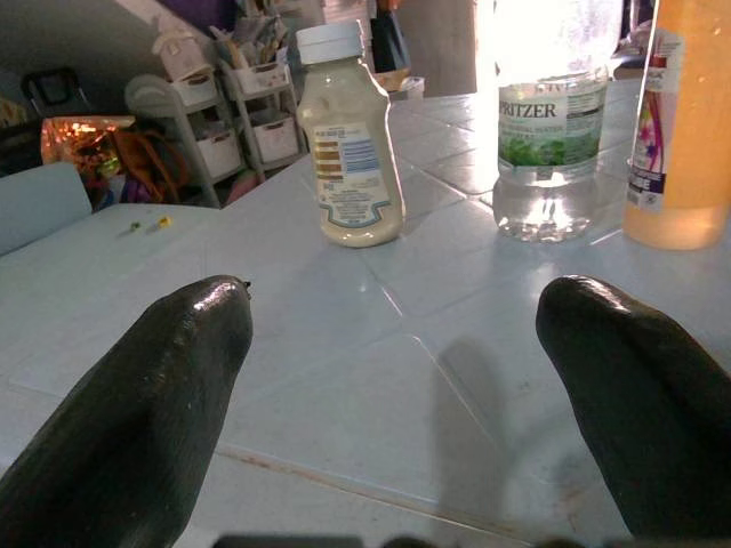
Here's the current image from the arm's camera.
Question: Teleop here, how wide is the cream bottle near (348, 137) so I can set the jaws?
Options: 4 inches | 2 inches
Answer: 2 inches

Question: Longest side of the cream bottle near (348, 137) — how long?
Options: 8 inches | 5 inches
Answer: 5 inches

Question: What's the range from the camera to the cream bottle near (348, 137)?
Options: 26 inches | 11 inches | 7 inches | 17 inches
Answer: 11 inches

